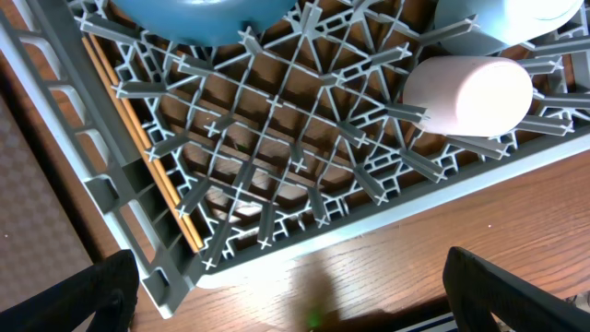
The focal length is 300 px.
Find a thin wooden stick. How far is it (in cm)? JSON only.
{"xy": [105, 70], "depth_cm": 28.9}
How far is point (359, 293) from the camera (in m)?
0.38
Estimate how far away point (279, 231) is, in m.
0.34
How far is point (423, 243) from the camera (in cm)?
36.6
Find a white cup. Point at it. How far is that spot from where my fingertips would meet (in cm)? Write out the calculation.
Where the fingertips would meet: at (291, 274), depth ≈ 9.5 cm
White cup: at (472, 90), depth ≈ 21.5 cm
Ahead = object depth - fingertip depth = 21.5 - 9.5 = 12.0 cm
Right of the fingertips ≈ 13.1 cm
Down from the fingertips ≈ -8.9 cm
Total distance = √(ahead² + right² + down²) = √(12.0² + 13.1² + (-8.9)²) = 19.9 cm
